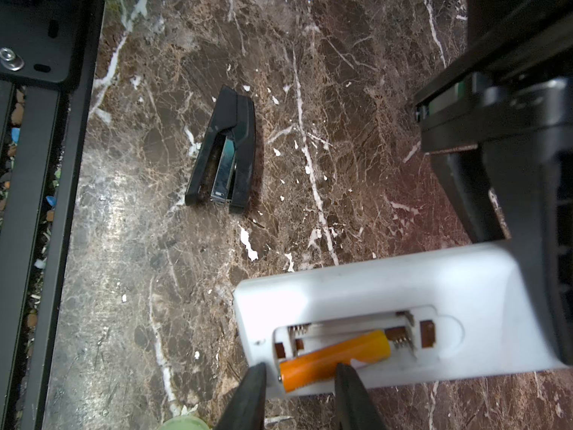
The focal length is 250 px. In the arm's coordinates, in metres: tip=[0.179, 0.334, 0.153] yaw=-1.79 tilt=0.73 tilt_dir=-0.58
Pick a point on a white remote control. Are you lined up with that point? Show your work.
White remote control: at (370, 286)
Spot straight below the gripper: (295, 380)
Error right in the image ≈ 0.024 m
Error up in the image ≈ 0.032 m
Image right, in the arm's axes = (cos(yaw), sin(yaw)) = (cos(-1.79), sin(-1.79)) = (-0.217, -0.976)
Image up, in the arm's axes = (-sin(yaw), cos(yaw)) = (0.976, -0.217)
Move = error right * image right + error up * image up = 0.024 * (-0.217, -0.976) + 0.032 * (0.976, -0.217) = (0.026, -0.030) m
Goal = tip + move = (0.179, 0.334) + (0.026, -0.030) = (0.205, 0.304) m
Distance to move = sqrt(0.026^2 + (-0.030)^2) = 0.040 m
Lined up (within 0.02 m)? 0.040 >= 0.02, so no
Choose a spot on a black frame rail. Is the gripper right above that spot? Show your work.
Black frame rail: at (36, 235)
Spot straight below the gripper: (295, 380)
Error right in the image ≈ -0.160 m
Error up in the image ≈ 0.070 m
Image right, in the arm's axes = (cos(yaw), sin(yaw)) = (cos(-1.79), sin(-1.79)) = (-0.217, -0.976)
Image up, in the arm's axes = (-sin(yaw), cos(yaw)) = (0.976, -0.217)
Move = error right * image right + error up * image up = -0.160 * (-0.217, -0.976) + 0.070 * (0.976, -0.217) = (0.103, 0.141) m
Goal = tip + move = (0.179, 0.334) + (0.103, 0.141) = (0.282, 0.475) m
Distance to move = sqrt(0.103^2 + 0.141^2) = 0.175 m
Lined up (within 0.02 m)? 0.175 >= 0.02, so no
